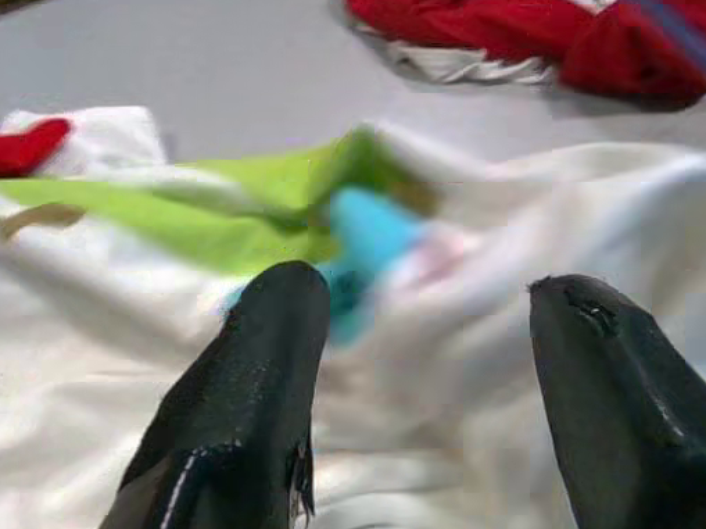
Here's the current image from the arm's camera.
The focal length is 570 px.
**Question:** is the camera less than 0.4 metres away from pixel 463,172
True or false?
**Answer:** True

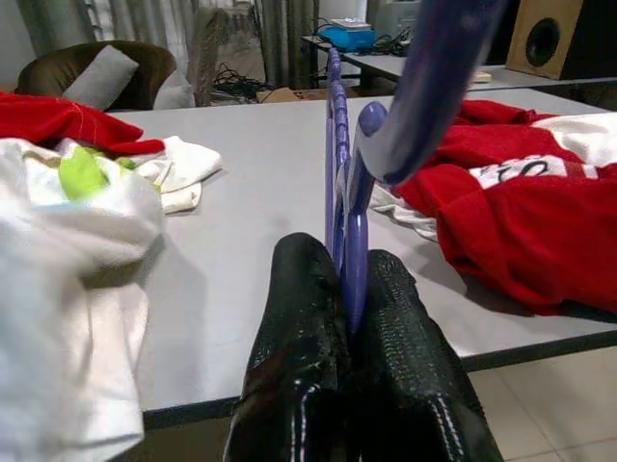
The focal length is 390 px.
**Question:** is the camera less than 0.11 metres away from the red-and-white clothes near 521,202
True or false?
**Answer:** False

